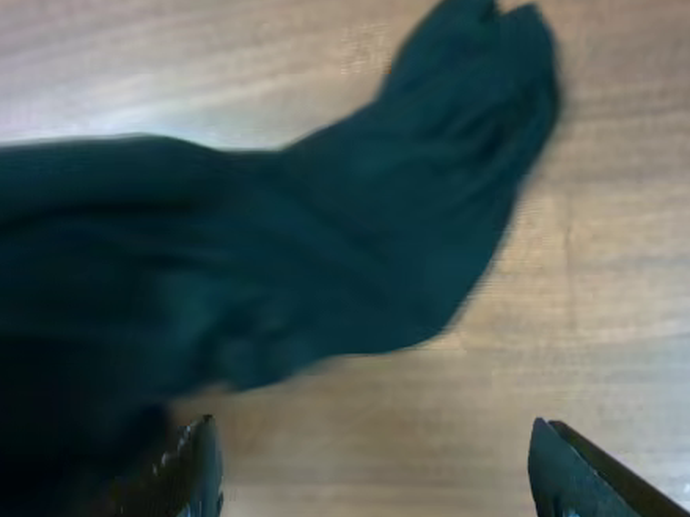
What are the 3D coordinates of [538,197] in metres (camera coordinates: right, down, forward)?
(0.130, -0.041, 0.332)

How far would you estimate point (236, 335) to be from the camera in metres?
0.371

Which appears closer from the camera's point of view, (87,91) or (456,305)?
(456,305)

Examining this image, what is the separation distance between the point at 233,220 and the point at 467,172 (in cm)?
17.0

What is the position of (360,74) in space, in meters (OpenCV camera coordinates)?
(0.012, -0.135, 0.372)

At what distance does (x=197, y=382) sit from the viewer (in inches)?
15.00

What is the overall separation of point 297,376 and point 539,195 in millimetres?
210

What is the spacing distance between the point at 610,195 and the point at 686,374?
4.79 inches

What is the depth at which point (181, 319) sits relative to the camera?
14.89 inches

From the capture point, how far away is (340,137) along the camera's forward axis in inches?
14.46

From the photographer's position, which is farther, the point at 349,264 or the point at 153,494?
the point at 349,264

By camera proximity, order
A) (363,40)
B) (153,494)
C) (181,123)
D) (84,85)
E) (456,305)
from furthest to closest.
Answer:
1. (84,85)
2. (181,123)
3. (363,40)
4. (456,305)
5. (153,494)

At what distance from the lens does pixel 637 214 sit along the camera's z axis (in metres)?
0.314

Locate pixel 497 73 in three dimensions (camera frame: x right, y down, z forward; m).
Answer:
(0.104, -0.126, 0.338)

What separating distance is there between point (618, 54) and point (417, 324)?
226mm

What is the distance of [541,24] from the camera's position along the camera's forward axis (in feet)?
1.109

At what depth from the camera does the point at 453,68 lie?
34.6cm

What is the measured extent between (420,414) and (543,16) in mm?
286

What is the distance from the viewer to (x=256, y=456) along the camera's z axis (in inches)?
14.73

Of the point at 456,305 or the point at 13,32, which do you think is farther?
the point at 13,32

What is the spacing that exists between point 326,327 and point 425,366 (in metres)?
0.074

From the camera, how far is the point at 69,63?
44.4 cm

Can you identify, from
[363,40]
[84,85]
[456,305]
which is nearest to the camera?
[456,305]
